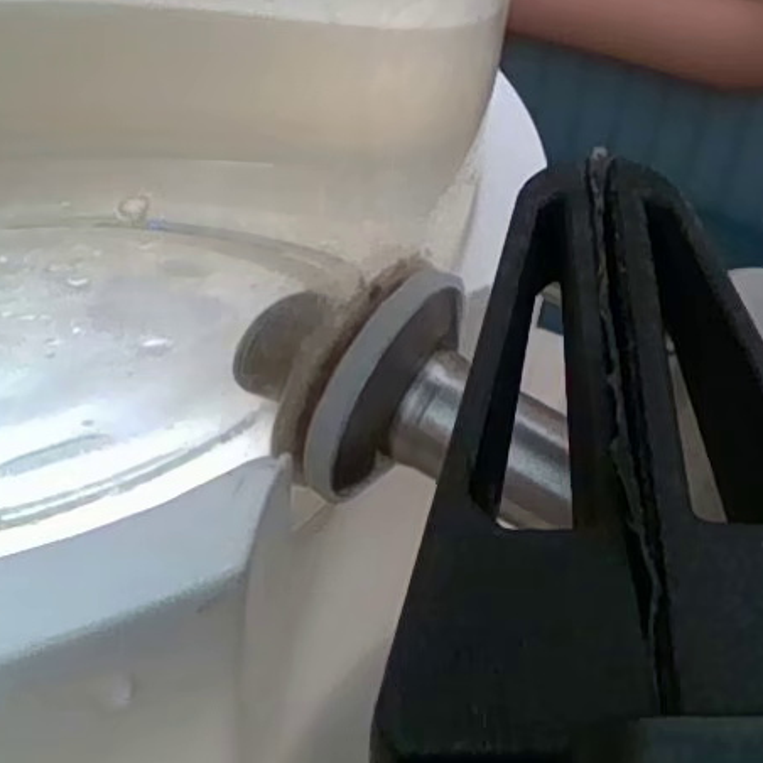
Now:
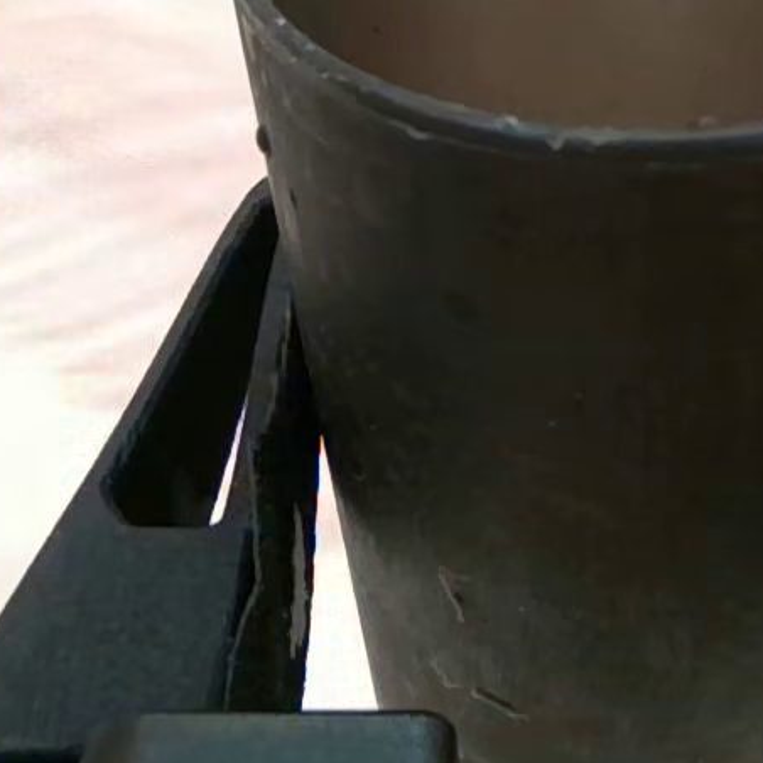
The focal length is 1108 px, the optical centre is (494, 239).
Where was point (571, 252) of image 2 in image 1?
moved
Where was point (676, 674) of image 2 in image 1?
moved
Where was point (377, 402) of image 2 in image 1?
on the gripper
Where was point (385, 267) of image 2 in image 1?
on the gripper
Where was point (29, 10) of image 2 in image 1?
out of view
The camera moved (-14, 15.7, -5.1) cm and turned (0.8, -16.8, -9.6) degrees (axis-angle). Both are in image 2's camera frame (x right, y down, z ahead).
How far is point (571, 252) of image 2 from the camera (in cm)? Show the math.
Same point in image 1: it moved, so can't triangulate
Estimated depth ~ 6.9 cm
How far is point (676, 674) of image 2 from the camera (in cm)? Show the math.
Same point in image 1: it moved, so can't triangulate
Estimated depth ~ 9.3 cm
